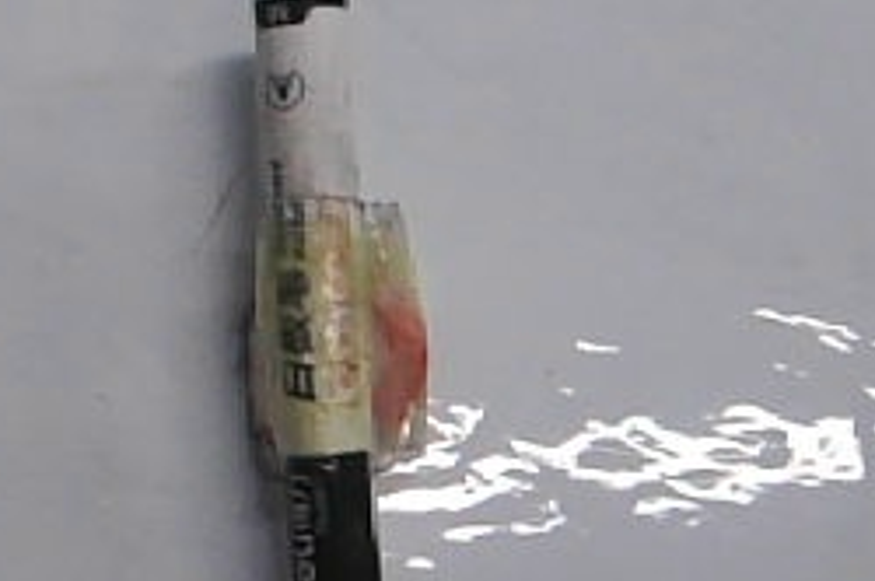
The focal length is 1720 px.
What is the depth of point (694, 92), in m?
0.301
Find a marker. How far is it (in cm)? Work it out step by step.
Location: (316, 306)
Endpoints: (253, 356), (371, 353)
Apparent span = sqrt((371 - 253)**2 + (356 - 353)**2) = 118 px
Real span ~ 1.9 cm
Depth = focal length * real span / apparent span = 1720 * 1.9 / 118 = 27.7 cm
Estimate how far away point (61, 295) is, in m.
0.290
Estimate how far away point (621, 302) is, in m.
0.299
